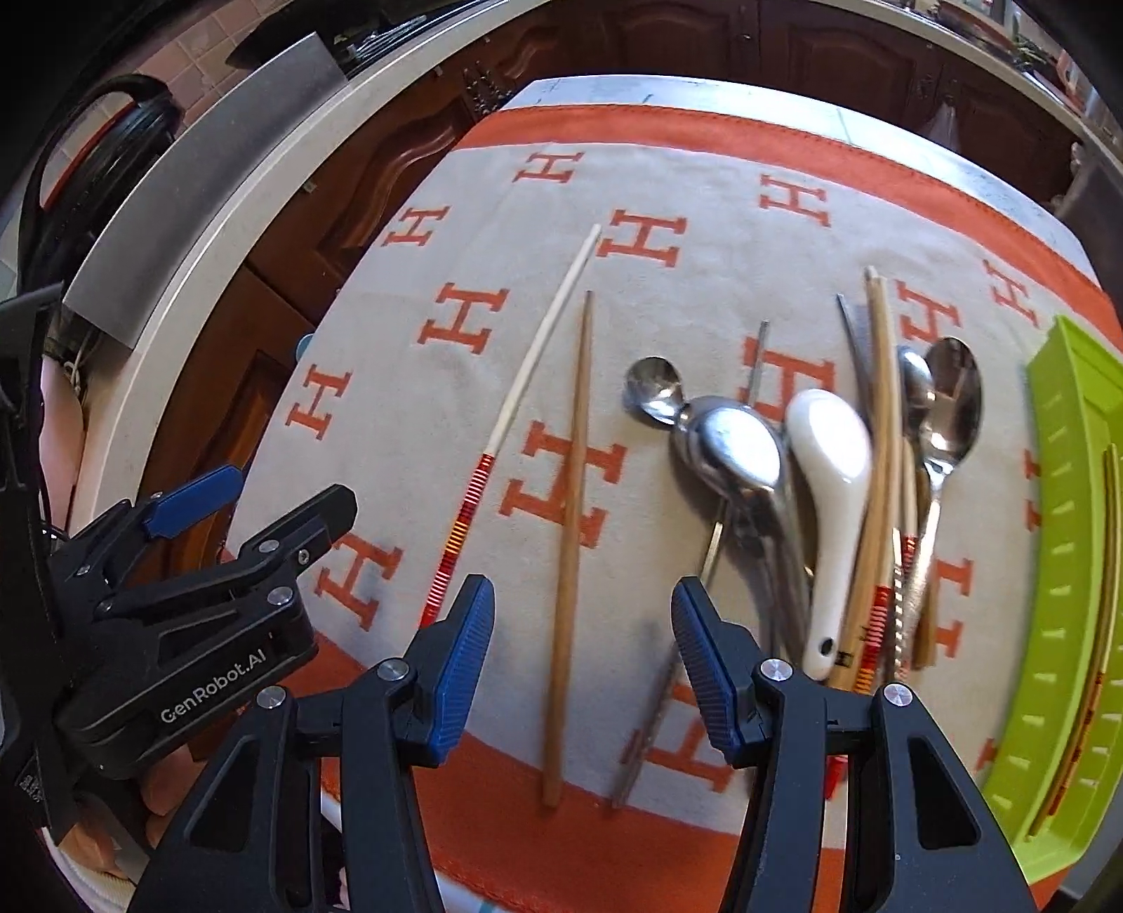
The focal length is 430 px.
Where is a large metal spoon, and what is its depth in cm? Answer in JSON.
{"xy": [653, 385], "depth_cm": 17.8}
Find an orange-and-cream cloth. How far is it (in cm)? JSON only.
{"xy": [735, 223], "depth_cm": 20.7}
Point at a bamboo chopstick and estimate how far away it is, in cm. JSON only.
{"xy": [579, 432], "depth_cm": 18.7}
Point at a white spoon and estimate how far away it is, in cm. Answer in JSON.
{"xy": [828, 435], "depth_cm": 14.9}
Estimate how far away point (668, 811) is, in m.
0.136
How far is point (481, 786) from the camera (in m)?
0.152
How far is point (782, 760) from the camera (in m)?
0.053
